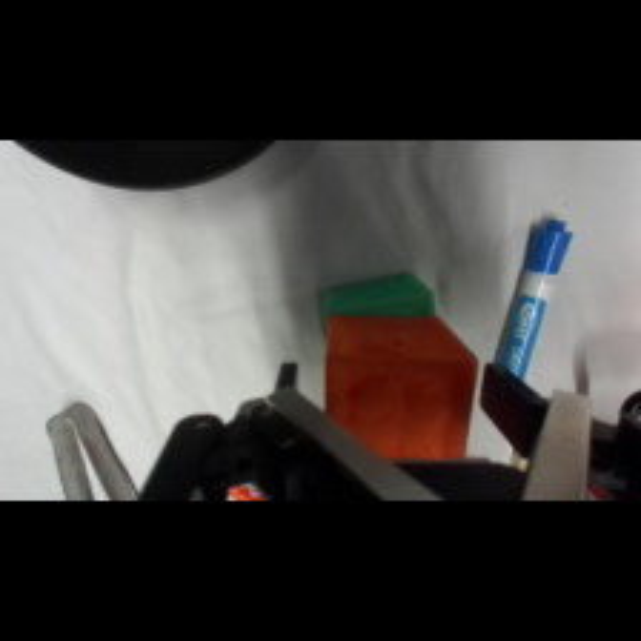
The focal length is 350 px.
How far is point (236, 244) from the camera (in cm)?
21.4
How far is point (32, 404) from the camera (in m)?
0.25
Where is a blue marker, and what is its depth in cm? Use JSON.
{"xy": [533, 301], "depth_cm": 20.5}
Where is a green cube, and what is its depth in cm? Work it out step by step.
Pixel: (376, 299)
Opposite edges: (323, 304), (431, 293)
Apparent size = √((431 − 323)² + (304 − 293)²) = 109 px
Actual size ≈ 5.8 cm
Distance from the camera = focal length × actual size / apparent size = 350 × 5.8 / 109 = 18.6 cm
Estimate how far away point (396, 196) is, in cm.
20.3
